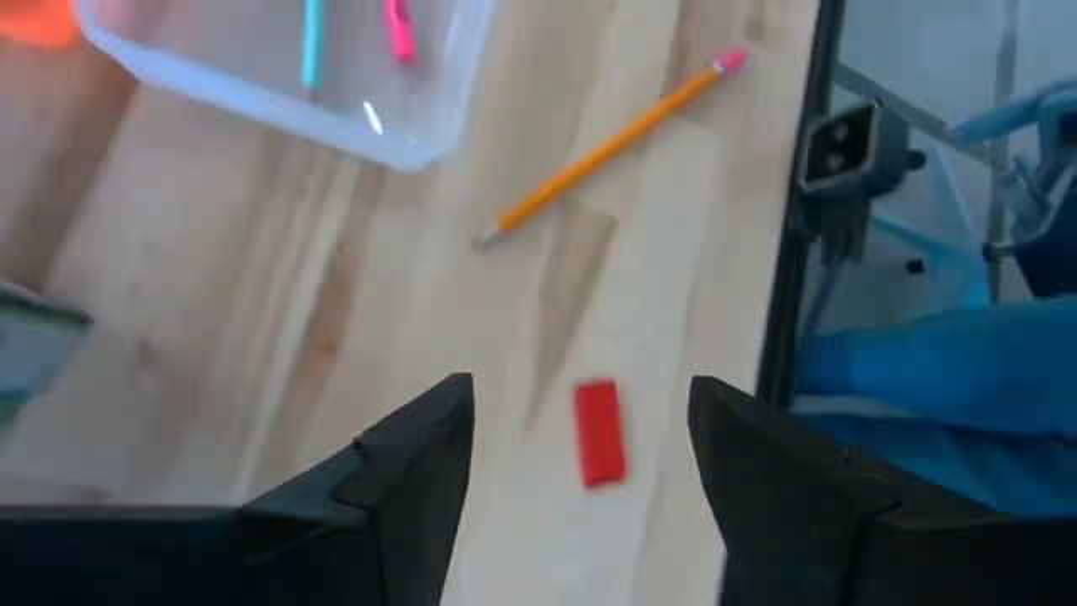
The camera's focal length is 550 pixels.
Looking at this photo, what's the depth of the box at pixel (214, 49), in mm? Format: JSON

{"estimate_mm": 226}

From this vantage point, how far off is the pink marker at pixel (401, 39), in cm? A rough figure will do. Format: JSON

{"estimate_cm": 24}

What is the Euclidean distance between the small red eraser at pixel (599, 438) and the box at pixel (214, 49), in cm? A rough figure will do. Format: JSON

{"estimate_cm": 24}

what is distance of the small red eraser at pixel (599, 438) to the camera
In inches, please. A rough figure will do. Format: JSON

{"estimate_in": 11}

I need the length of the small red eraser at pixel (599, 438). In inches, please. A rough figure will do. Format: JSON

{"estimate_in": 2}

